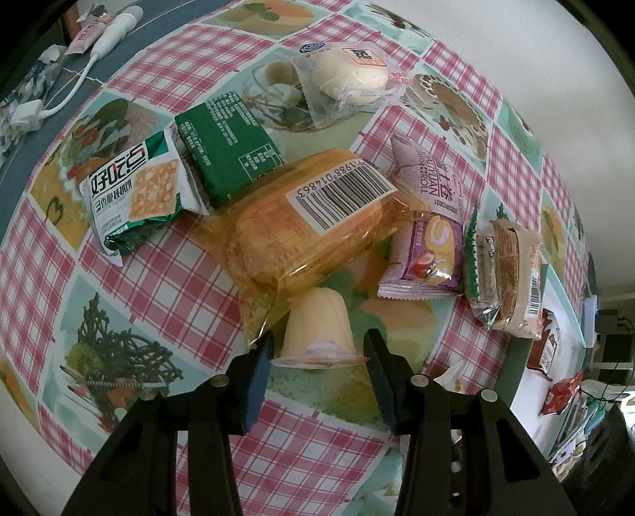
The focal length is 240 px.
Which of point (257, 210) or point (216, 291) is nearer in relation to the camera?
point (257, 210)

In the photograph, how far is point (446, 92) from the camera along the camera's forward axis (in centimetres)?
19.3

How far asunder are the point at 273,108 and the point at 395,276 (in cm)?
14.1

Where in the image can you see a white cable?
[99,44]

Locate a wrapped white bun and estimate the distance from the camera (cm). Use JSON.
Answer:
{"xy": [349, 76], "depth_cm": 12.3}

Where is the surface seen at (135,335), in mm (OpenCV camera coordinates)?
(-105, 37, 109)

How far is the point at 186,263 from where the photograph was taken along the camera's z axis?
12.2 centimetres

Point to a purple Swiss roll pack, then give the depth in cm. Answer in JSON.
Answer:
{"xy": [427, 226], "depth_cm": 12.2}

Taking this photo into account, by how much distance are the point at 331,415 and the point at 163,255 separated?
0.452 feet

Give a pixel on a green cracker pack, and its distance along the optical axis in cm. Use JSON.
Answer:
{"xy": [137, 195], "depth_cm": 9.3}

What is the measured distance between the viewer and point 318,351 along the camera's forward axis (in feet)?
0.33

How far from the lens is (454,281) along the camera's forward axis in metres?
0.13

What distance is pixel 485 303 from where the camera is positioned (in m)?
0.12

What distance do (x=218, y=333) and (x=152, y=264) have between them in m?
0.06

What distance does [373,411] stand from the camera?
0.455 feet

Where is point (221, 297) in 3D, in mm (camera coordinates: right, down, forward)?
(-52, 14, 125)

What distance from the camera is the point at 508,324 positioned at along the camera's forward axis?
146 millimetres

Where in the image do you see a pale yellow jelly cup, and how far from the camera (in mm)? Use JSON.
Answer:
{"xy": [318, 330], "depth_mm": 105}

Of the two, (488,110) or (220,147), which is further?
(488,110)

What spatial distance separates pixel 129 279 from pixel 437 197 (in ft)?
0.61

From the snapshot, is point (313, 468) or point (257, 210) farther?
point (313, 468)

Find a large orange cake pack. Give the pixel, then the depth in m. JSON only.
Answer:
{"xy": [314, 222], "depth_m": 0.096}

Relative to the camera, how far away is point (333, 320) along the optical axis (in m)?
0.11
